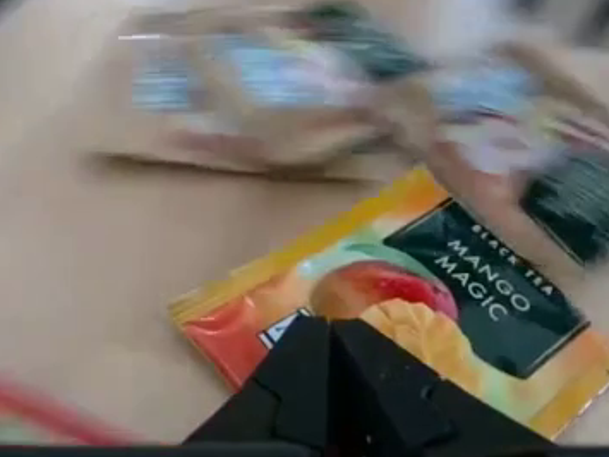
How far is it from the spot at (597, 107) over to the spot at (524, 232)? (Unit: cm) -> Somewhere around 6.4 centimetres.
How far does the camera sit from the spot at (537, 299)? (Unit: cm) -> I'd say 12.3 centimetres.
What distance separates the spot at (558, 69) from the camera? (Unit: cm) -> It's roughly 18.2 centimetres from the lens.
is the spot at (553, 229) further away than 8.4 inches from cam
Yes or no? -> No
